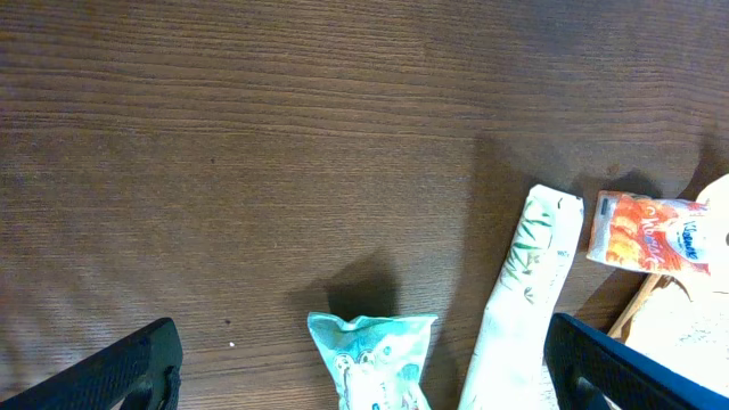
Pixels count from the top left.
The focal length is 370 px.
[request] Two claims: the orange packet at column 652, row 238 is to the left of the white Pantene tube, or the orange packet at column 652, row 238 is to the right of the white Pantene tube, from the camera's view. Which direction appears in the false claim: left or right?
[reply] left
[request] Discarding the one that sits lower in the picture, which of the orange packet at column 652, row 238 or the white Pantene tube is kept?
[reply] the orange packet
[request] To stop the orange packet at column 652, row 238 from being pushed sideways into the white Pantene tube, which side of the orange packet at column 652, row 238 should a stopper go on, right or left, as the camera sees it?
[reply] left
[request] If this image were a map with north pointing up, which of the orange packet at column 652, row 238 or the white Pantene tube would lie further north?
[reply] the orange packet
